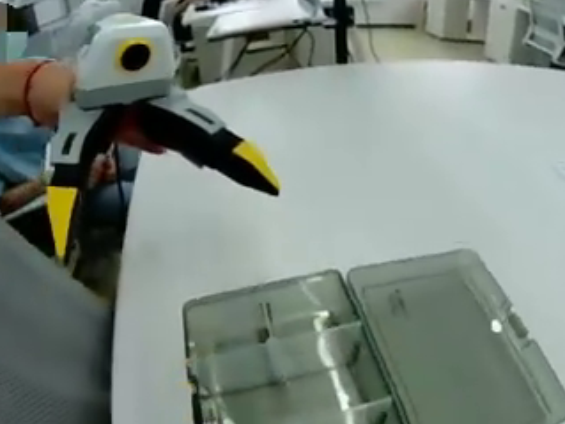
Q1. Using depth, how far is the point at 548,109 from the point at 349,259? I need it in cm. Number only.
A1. 61.3

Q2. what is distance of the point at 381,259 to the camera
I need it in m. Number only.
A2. 0.329

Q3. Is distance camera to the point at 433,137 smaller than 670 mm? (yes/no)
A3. yes

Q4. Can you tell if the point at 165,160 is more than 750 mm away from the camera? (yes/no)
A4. no

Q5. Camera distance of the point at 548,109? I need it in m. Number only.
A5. 0.610

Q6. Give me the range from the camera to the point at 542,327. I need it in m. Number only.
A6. 0.249

